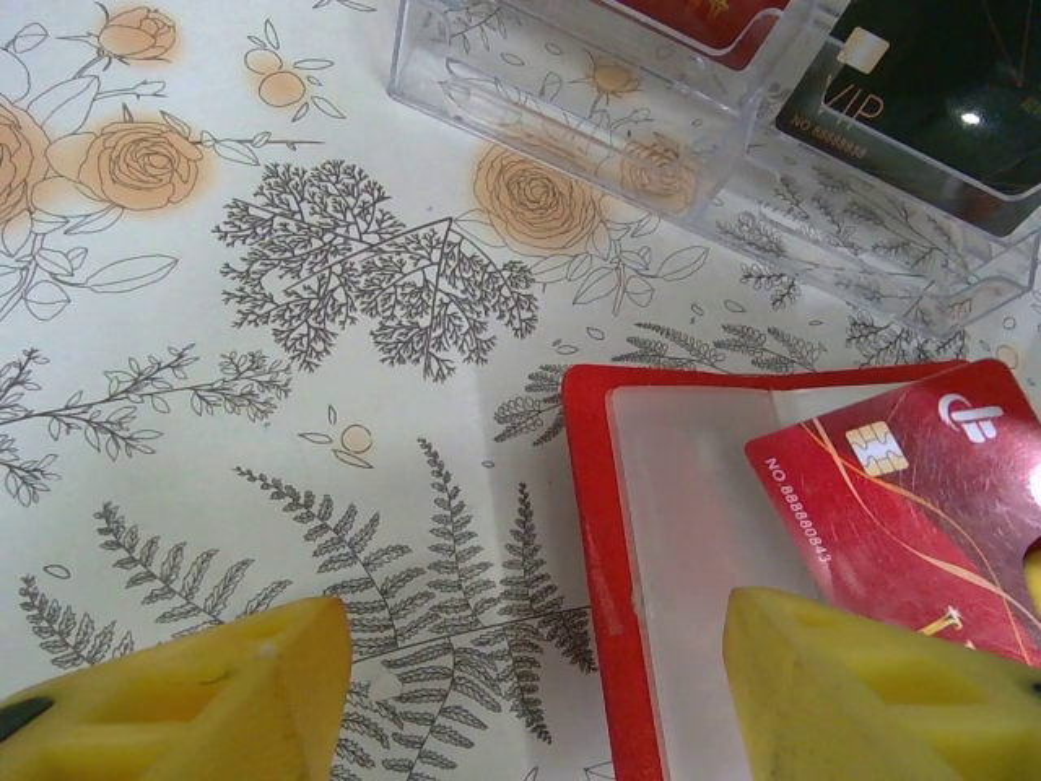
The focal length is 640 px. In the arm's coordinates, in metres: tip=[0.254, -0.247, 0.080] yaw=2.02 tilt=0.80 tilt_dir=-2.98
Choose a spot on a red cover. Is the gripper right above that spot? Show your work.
Red cover: at (588, 383)
Spot straight below the gripper: (462, 612)
Error right in the image ≈ 0.027 m
Error up in the image ≈ 0.055 m
Image right, in the arm's axes = (cos(yaw), sin(yaw)) = (cos(2.02), sin(2.02)) = (-0.434, 0.901)
Image up, in the arm's axes = (-sin(yaw), cos(yaw)) = (-0.901, -0.434)
Move = error right * image right + error up * image up = 0.027 * (-0.434, 0.901) + 0.055 * (-0.901, -0.434) = (-0.061, 0.000) m
Goal = tip + move = (0.254, -0.247) + (-0.061, 0.000) = (0.193, -0.247) m
Length of the move = sqrt((-0.061)^2 + 0.000^2) = 0.061 m
Lined up (within 0.02 m)? 0.061 >= 0.02, so no
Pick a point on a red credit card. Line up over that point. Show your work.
Red credit card: at (905, 492)
Spot straight below the gripper: (462, 612)
Error right in the image ≈ 0.094 m
Error up in the image ≈ 0.025 m
Image right, in the arm's axes = (cos(yaw), sin(yaw)) = (cos(2.02), sin(2.02)) = (-0.434, 0.901)
Image up, in the arm's axes = (-sin(yaw), cos(yaw)) = (-0.901, -0.434)
Move = error right * image right + error up * image up = 0.094 * (-0.434, 0.901) + 0.025 * (-0.901, -0.434) = (-0.063, 0.074) m
Goal = tip + move = (0.254, -0.247) + (-0.063, 0.074) = (0.191, -0.173) m
Length of the move = sqrt((-0.063)^2 + 0.074^2) = 0.097 m
Lined up to begin with (within 0.02 m)? 0.097 >= 0.02, so no
